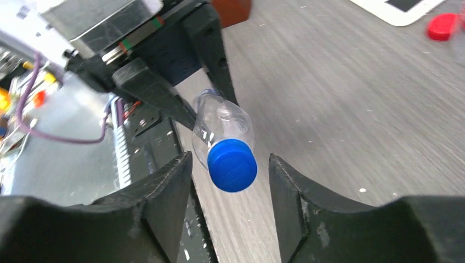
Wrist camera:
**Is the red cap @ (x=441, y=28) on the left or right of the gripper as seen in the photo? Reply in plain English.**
In the photo, the red cap @ (x=441, y=28) is found to the right of the gripper.

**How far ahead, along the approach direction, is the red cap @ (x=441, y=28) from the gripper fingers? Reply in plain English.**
Moving straight along its axis, the tool tip reaches the level of the red cap @ (x=441, y=28) after 18.1 cm.

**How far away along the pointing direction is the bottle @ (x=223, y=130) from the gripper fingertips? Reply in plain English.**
The remaining forward travel before the fingers are even with the bottle @ (x=223, y=130) is 2.5 cm.

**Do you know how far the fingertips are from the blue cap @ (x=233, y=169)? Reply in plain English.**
Right now, the blue cap @ (x=233, y=169) is 1.0 cm from the gripper tips.

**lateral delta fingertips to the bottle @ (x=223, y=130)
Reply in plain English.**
The side offset from the fingertips to the bottle @ (x=223, y=130) works out to 0.4 cm left.

